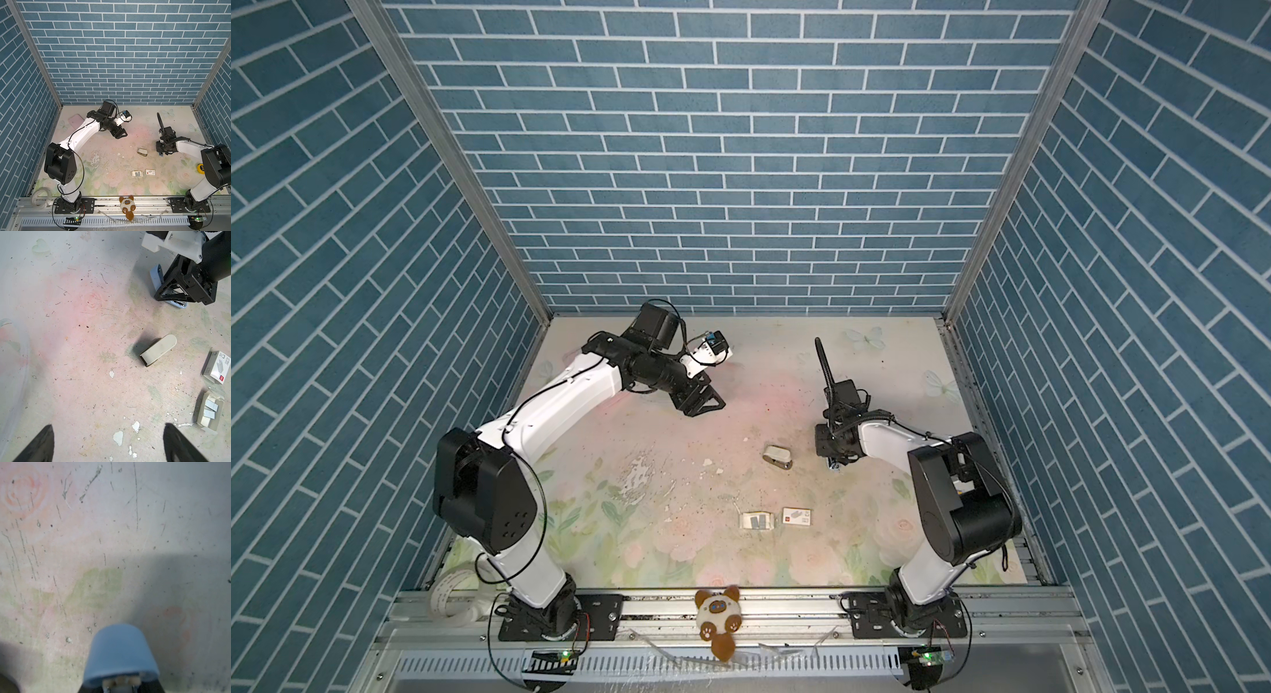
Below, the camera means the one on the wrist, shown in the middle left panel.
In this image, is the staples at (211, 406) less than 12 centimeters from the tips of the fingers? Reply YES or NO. NO
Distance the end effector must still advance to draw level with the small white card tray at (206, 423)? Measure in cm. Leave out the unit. 11.9
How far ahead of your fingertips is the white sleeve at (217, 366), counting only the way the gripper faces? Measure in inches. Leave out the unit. 6.9
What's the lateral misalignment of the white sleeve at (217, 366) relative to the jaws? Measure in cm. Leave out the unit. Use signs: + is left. -21.4
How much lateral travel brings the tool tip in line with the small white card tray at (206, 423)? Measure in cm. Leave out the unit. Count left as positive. -18.2
